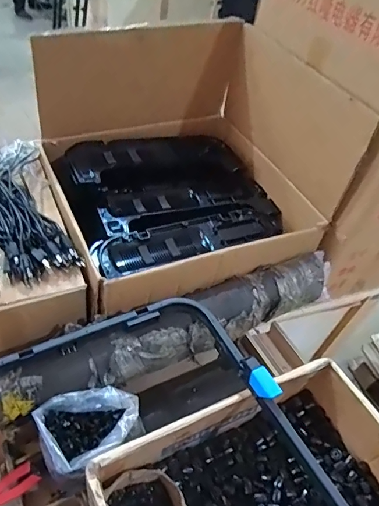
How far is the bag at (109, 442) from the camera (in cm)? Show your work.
Edge pixels: (40, 448), (141, 422)
Physical size ≈ 19.2 cm
Size in the image = sqrt((141 - 40)^2 + (448 - 422)^2) = 104 px
Focal length ≈ 410 px
Depth = focal length * physical size / size in the image = 410 * 19.2 / 104 = 75.7 cm
